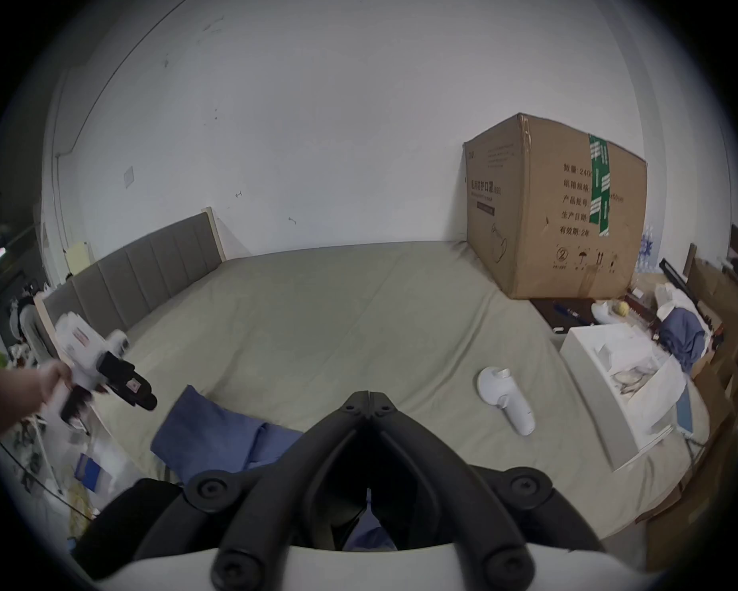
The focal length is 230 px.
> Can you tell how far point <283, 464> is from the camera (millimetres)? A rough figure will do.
53 mm
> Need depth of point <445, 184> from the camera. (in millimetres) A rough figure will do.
970 mm
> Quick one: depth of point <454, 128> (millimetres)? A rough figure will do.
827 mm
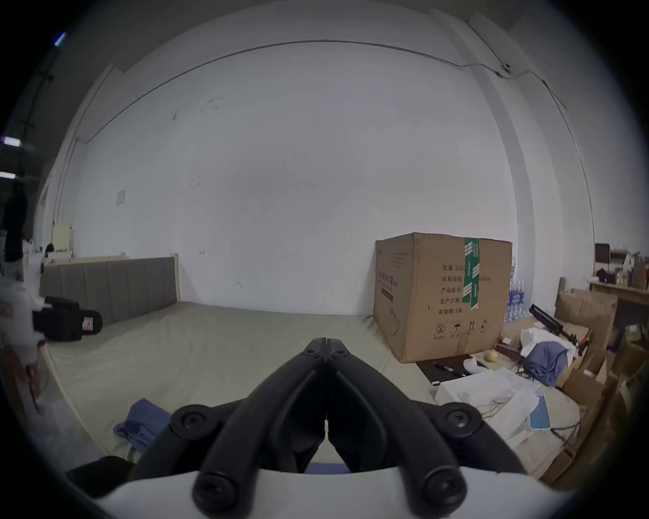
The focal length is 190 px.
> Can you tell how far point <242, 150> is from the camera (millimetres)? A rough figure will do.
1221 mm
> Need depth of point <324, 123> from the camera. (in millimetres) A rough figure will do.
1194 mm
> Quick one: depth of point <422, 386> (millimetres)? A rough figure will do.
472 mm
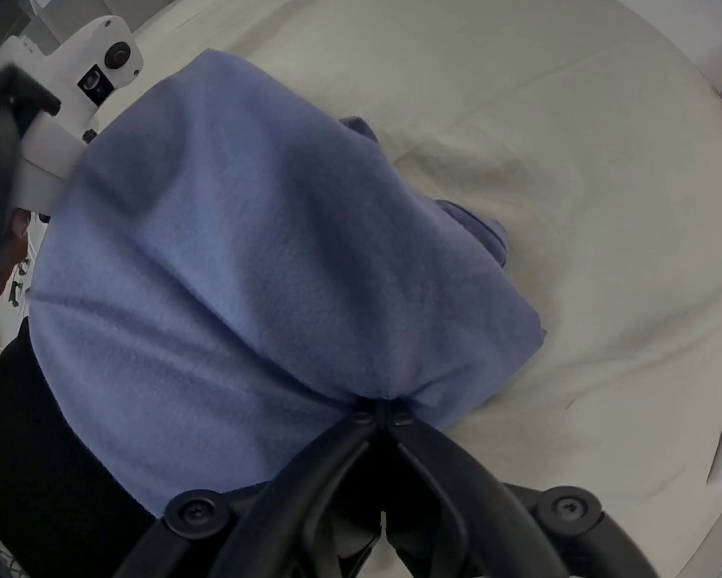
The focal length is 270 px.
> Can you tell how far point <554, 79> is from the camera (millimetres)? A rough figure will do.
111 mm
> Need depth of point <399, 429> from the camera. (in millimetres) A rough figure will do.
82 mm
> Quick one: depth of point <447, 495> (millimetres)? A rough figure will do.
50 mm
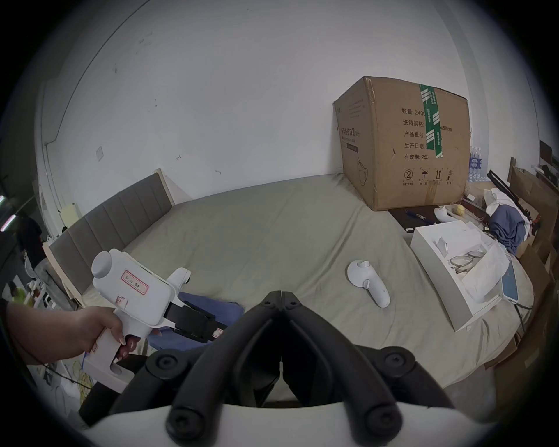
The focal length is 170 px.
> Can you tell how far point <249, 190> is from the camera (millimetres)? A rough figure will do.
1098 mm
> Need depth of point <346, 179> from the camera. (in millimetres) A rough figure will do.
933 mm
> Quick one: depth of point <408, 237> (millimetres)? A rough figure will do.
407 mm
